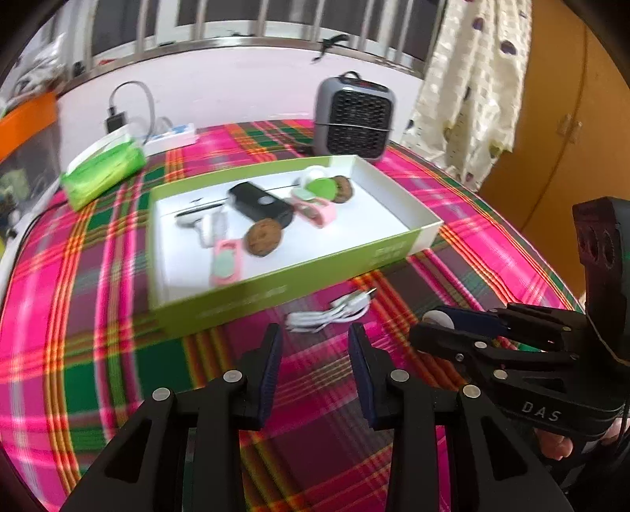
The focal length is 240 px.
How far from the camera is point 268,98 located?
1.550ft

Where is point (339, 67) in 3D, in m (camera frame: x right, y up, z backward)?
(0.064, 0.518, -0.467)

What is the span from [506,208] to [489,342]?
0.990 m

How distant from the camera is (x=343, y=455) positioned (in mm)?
101

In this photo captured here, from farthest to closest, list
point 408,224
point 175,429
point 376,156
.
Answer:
point 376,156
point 408,224
point 175,429

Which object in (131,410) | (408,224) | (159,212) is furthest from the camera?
(408,224)

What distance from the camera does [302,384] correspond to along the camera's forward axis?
12.8cm

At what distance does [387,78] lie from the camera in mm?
531

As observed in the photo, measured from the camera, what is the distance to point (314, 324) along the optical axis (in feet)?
0.492

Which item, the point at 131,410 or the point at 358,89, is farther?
the point at 358,89

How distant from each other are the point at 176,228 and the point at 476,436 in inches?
9.73

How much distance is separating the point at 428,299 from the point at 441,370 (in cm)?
6.3

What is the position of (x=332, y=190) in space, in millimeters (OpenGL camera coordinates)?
(18, 78, -235)

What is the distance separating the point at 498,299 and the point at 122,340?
12.88 inches

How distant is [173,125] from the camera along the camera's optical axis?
0.415m

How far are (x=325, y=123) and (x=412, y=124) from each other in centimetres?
58.6

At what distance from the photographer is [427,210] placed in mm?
213

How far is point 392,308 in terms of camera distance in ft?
0.571

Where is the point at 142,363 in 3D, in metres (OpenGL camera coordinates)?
(-0.109, -0.060, -0.116)

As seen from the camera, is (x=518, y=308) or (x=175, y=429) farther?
(x=518, y=308)

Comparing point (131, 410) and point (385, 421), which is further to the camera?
point (131, 410)

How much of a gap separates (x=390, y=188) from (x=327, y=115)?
0.135 m

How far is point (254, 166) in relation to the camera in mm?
228
